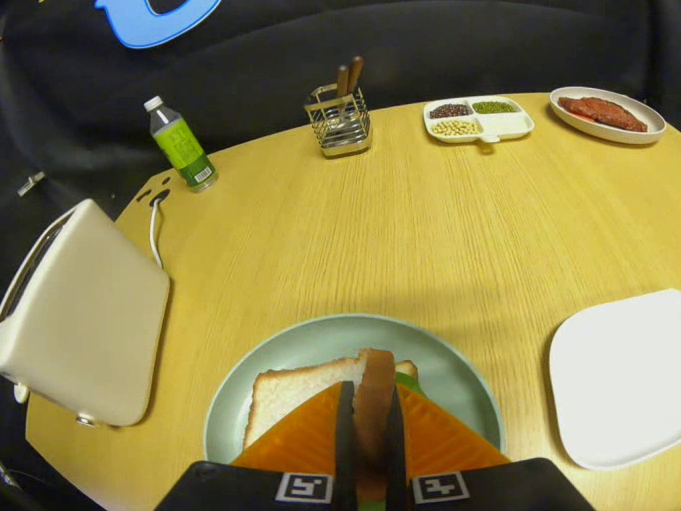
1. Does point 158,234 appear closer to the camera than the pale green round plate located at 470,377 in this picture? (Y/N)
N
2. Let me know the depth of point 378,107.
59.5 centimeters
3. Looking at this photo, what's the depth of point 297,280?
32.1 centimeters
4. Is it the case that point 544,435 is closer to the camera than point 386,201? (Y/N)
Y
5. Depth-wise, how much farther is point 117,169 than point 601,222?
45.6 centimeters
